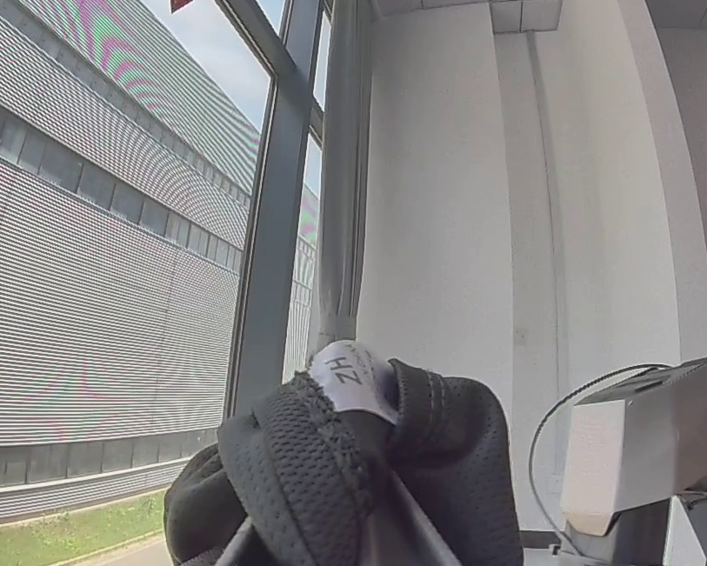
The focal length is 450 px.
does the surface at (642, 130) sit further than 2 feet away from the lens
Yep
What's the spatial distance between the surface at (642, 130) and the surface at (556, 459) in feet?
4.5 feet
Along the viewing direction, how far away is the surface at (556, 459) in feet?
6.0 feet
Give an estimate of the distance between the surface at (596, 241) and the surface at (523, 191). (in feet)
1.4 feet
